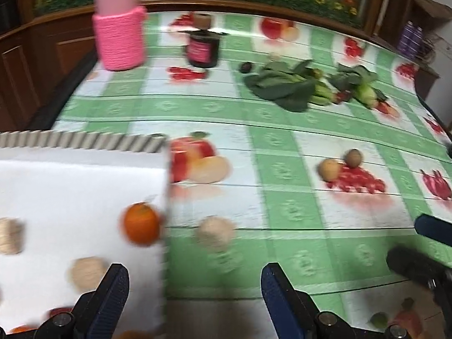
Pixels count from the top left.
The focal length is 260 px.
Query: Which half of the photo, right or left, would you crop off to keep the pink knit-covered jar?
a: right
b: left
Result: a
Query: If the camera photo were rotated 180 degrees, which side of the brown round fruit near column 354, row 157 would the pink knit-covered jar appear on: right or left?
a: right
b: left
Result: a
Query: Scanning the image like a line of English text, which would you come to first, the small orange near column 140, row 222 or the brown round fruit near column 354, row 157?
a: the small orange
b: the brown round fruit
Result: a
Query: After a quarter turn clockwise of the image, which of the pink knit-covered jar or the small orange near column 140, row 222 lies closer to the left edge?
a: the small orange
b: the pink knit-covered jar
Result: a
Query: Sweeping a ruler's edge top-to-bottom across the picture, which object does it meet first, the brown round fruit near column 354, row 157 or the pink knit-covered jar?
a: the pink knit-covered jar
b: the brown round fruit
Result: a
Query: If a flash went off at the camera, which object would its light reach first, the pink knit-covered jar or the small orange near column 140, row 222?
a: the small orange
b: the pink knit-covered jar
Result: a
